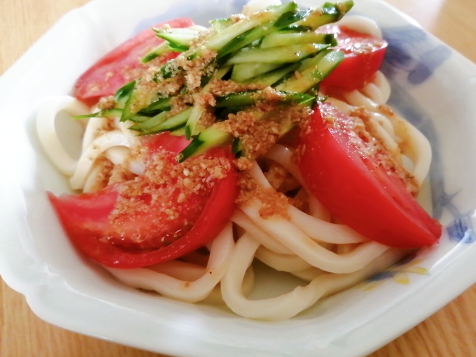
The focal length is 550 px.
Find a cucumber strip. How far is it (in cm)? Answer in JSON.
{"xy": [276, 54], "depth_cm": 22.0}
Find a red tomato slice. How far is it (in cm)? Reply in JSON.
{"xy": [151, 222], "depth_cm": 20.5}
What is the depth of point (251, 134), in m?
0.213
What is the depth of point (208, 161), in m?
0.209
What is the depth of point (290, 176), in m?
0.239
